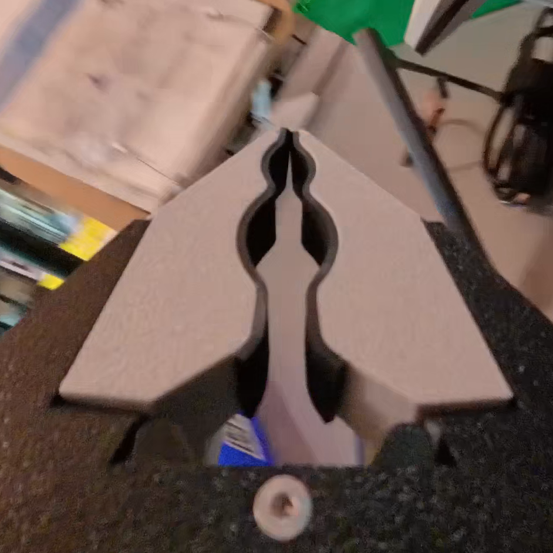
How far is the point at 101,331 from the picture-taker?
77 mm

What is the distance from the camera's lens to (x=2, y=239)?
85.0 centimetres

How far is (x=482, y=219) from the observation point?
0.26m

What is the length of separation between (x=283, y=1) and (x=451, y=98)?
0.30 meters

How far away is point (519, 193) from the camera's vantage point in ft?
0.76

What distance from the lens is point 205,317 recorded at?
3.12 inches

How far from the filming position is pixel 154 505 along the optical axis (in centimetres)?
5.6

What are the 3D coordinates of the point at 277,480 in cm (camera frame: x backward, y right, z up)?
(-5.9, 0.0, -2.2)

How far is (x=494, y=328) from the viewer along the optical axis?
0.08 metres

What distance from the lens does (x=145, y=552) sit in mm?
54

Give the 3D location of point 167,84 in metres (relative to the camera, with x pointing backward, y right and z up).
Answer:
(-0.510, -0.124, 0.222)

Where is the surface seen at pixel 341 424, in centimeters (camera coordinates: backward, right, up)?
(-28.5, 3.7, -7.8)

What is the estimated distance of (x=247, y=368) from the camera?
0.246 feet
